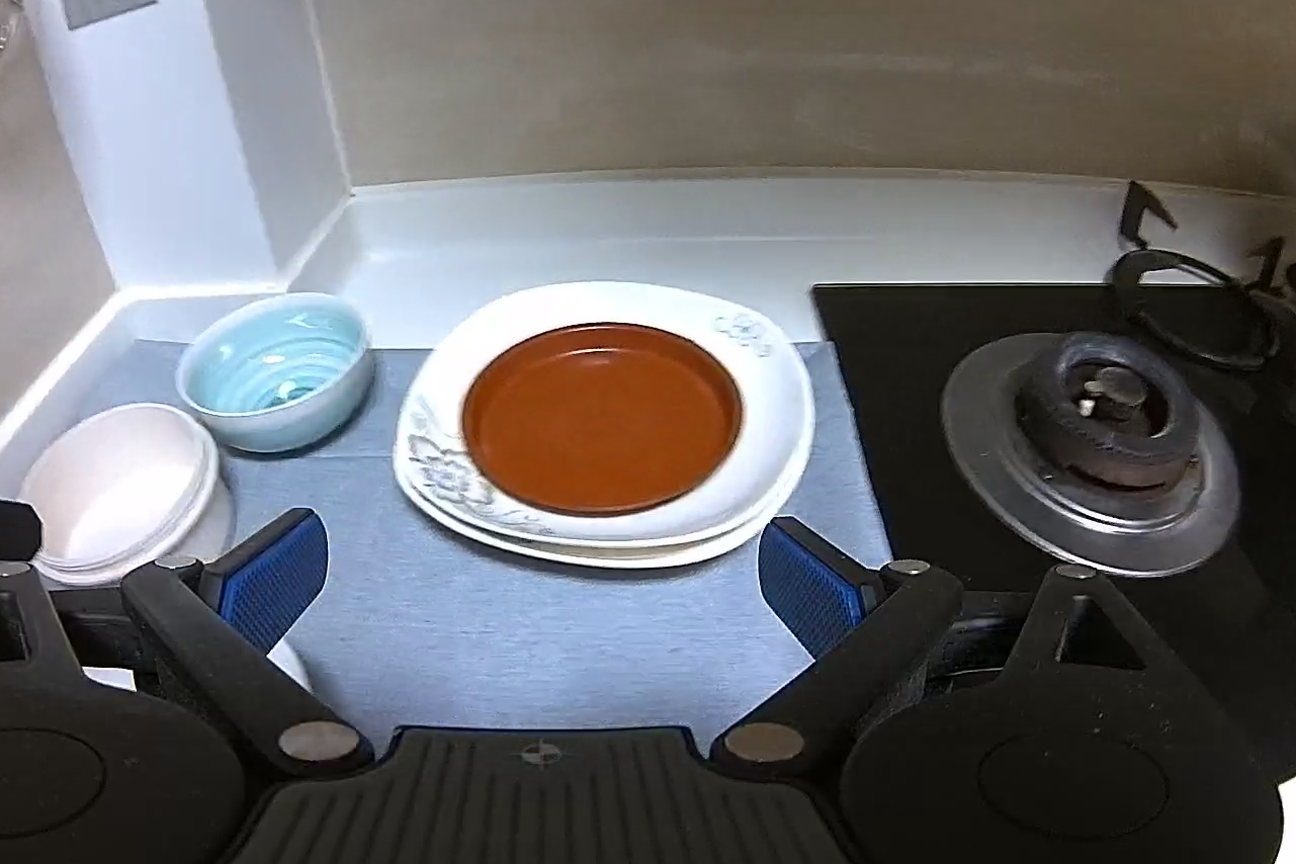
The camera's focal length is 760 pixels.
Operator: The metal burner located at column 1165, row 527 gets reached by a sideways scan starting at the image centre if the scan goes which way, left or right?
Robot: Right
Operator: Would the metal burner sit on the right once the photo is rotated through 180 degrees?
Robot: No
